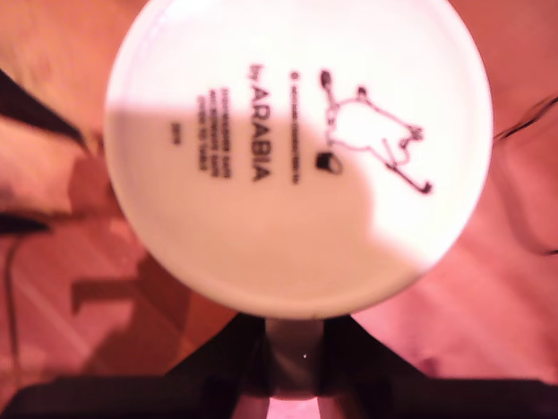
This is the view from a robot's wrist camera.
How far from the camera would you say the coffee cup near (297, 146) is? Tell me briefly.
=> It's 76 mm away.
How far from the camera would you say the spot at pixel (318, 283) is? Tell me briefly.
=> It's 76 mm away.
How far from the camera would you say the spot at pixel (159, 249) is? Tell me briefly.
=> It's 75 mm away.
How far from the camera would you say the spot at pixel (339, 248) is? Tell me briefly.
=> It's 76 mm away.
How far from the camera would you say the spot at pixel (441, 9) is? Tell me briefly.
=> It's 74 mm away.
